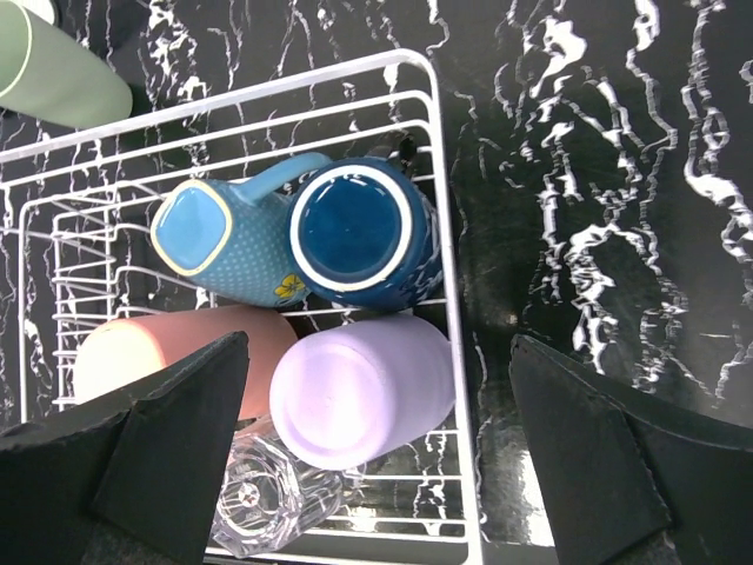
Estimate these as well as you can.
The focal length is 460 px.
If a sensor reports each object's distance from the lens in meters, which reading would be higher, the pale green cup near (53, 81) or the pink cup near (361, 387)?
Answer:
the pale green cup
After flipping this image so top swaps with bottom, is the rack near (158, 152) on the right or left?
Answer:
left
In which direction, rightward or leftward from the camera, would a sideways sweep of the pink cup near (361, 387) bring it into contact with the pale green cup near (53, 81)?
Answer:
leftward
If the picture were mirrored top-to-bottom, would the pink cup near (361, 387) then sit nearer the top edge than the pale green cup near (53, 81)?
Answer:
yes
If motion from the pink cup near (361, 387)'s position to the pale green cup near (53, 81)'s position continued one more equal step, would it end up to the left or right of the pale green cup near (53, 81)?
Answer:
left
